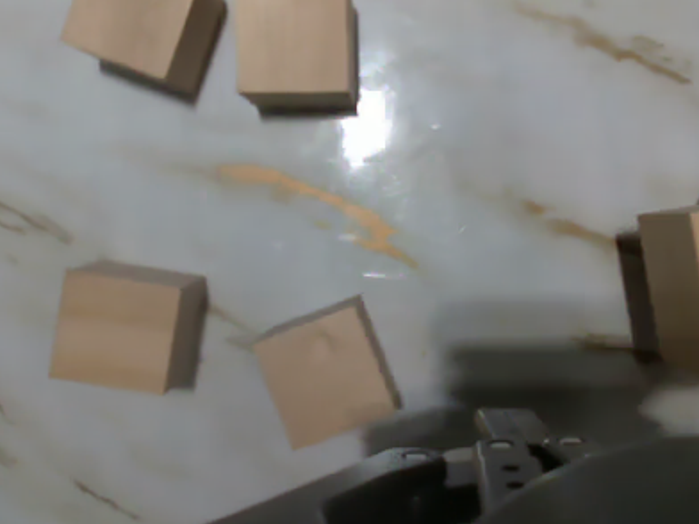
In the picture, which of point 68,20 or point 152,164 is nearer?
point 68,20

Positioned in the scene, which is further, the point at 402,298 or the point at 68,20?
the point at 402,298

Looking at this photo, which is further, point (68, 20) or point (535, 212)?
point (535, 212)

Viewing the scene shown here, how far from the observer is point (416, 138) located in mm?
390

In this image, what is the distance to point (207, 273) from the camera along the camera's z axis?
15.69 inches

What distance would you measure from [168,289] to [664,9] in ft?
0.873

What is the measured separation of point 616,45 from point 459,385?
181mm

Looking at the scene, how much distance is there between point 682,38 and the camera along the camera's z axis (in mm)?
381

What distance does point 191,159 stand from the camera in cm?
39.6

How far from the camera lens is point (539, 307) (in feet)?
1.279

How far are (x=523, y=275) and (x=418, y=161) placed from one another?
75mm

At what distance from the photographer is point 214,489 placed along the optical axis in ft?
1.319

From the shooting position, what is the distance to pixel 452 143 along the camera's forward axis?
389 mm

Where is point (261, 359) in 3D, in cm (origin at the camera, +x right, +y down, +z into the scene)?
(-3.8, 4.2, 35.0)

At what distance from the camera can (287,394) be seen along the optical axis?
0.349 metres

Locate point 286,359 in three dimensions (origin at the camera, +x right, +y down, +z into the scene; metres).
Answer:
(-0.027, 0.042, 0.349)

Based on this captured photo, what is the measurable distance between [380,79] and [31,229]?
0.613 ft

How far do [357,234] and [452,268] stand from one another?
4.9 cm

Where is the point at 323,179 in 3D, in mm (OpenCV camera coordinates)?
(-13, -41, 393)

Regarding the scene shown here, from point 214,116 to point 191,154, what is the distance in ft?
0.071

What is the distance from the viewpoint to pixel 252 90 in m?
0.346
